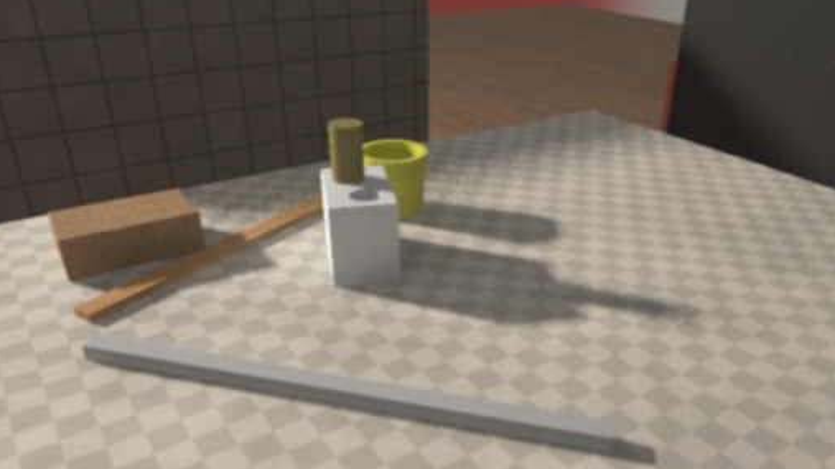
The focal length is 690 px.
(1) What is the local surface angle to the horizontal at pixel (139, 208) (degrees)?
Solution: 0°
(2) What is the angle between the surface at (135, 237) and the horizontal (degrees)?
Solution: 90°
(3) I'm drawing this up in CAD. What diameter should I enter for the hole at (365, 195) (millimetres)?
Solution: 19 mm
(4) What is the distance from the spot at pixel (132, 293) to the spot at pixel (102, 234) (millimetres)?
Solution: 45 mm
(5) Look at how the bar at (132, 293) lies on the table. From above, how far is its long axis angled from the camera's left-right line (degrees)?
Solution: 54°
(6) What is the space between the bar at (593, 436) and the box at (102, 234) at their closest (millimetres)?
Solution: 76 mm
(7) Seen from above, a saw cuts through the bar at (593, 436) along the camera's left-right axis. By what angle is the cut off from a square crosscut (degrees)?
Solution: 72°
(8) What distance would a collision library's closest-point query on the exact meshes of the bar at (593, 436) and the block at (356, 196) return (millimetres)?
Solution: 83 mm
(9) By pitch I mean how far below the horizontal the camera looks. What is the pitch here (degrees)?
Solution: 26°
